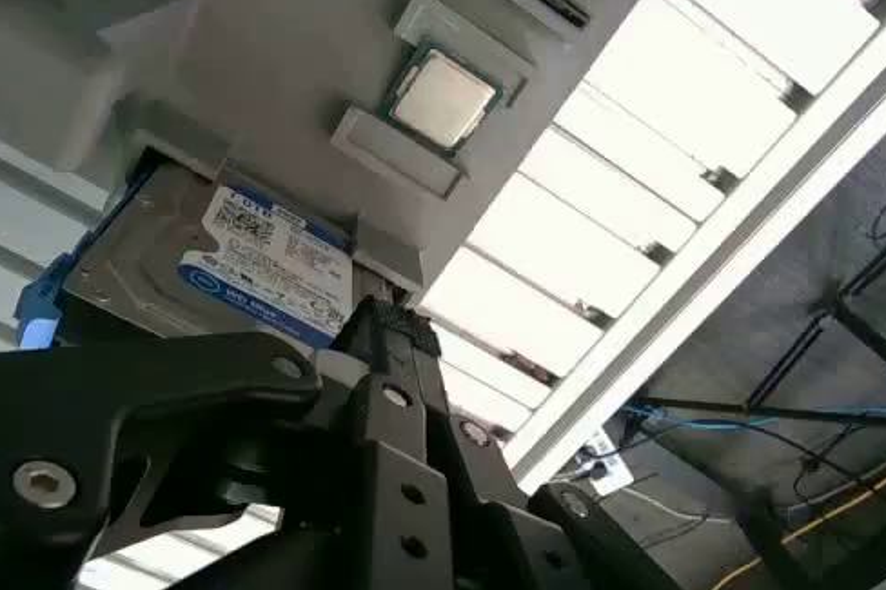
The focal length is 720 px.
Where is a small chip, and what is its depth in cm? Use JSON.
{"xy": [442, 100], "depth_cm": 27.9}
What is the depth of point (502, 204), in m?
0.32
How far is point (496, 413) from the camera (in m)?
0.38
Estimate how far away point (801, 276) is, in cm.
121.9
